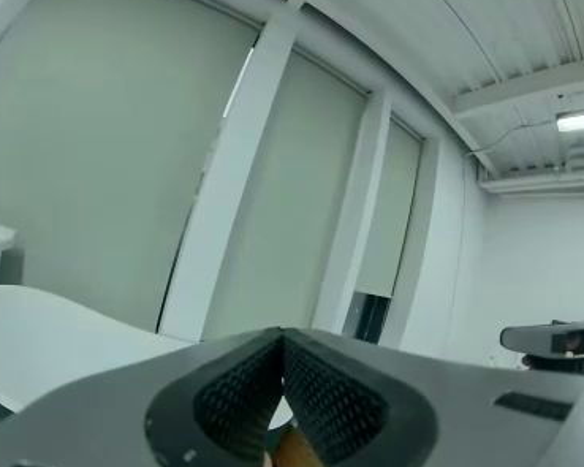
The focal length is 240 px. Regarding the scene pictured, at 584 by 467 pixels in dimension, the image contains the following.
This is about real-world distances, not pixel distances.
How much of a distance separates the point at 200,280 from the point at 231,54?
1.36 meters

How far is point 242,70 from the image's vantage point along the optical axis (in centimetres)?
125.3

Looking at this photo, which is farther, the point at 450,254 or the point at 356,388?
the point at 450,254

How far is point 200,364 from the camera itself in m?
0.07

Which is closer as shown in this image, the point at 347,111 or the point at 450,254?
the point at 347,111

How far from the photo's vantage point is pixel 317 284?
1.68 meters

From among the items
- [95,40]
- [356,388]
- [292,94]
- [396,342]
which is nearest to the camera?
[356,388]

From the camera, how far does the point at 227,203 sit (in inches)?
47.32

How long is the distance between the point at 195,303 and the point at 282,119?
1212 mm

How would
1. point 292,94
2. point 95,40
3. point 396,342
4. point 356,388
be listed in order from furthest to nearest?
point 396,342
point 292,94
point 95,40
point 356,388

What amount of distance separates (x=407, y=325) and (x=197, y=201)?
200.2cm

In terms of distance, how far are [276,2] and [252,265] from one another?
1752 mm

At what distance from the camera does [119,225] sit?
3.346ft

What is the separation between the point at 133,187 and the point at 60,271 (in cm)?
56.6

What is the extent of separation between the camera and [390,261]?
2.12 metres

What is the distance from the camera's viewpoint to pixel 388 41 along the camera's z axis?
146.7 centimetres

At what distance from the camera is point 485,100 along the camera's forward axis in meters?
1.65

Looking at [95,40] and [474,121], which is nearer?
[95,40]

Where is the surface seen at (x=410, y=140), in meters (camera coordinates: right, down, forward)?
(1.235, -0.937, 2.205)

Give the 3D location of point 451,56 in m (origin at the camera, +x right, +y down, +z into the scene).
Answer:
(1.336, -1.403, 1.432)

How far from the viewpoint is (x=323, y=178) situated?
162.8cm

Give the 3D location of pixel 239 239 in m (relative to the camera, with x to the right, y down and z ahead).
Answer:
(-0.304, 0.040, 1.373)

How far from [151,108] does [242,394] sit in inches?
54.81
